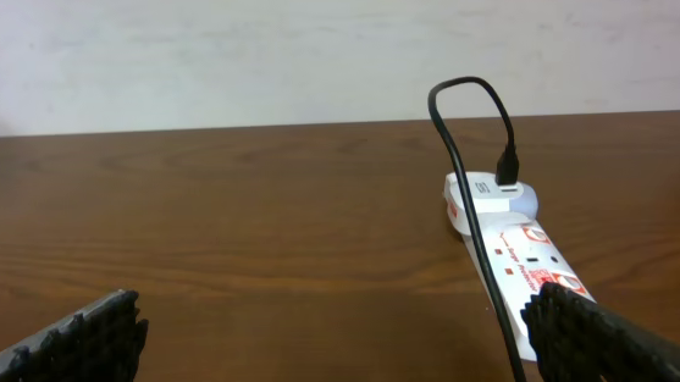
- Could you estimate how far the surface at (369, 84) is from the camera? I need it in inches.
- Roughly 23.2in.
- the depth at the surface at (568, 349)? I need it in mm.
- Roughly 81mm.
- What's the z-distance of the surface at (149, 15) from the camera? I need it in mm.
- Roughly 532mm.
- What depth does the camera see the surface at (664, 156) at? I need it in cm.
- Roughly 48.6cm.
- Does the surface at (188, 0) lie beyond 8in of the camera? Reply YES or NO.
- YES.
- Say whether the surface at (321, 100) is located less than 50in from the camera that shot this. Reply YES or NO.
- YES.
